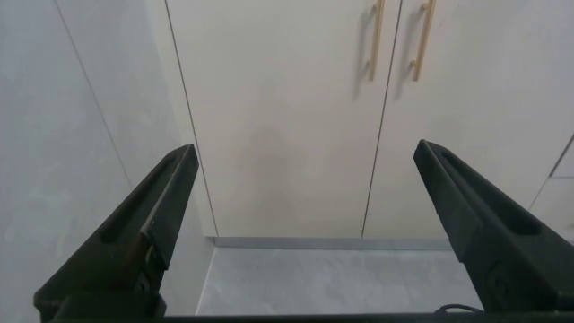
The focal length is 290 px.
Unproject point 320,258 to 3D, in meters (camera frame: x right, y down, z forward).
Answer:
(0.094, 0.264, 0.838)

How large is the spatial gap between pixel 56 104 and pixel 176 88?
0.236 meters

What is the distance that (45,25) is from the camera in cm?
31.3

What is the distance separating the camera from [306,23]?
0.481 metres

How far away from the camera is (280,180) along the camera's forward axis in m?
0.658

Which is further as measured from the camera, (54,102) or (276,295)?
(276,295)

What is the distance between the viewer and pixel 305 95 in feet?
1.800

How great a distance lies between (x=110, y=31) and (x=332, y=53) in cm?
33.8

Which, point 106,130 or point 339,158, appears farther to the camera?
point 339,158

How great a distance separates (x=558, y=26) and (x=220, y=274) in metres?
0.881

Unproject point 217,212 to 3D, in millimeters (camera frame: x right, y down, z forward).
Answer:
(-169, 112, 712)

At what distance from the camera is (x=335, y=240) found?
2.709ft

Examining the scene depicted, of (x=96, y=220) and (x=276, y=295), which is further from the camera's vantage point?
(x=276, y=295)

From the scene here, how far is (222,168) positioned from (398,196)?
406 mm

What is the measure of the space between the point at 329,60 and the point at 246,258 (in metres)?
0.589

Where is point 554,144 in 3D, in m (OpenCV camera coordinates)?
(0.552, -0.045, 0.604)

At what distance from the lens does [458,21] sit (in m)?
0.476

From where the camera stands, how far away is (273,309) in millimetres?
728

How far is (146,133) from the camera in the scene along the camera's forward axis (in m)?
0.492

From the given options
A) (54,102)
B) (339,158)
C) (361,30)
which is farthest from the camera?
(339,158)

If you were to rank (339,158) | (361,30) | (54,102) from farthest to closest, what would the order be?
(339,158), (361,30), (54,102)

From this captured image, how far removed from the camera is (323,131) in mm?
591

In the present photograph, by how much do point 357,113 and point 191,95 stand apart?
1.040 feet
